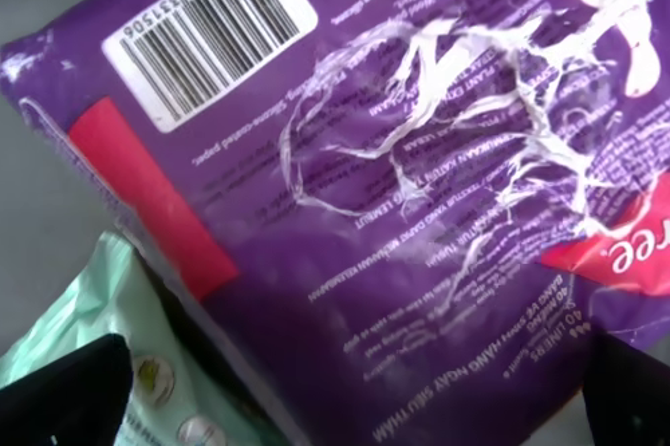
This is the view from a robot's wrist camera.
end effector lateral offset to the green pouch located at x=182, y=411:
left: 4cm
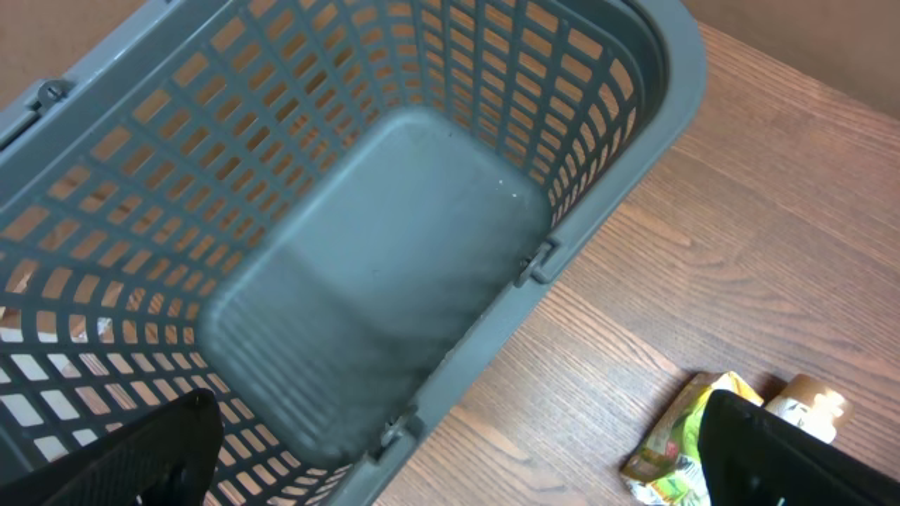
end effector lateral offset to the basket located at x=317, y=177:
left: 15cm
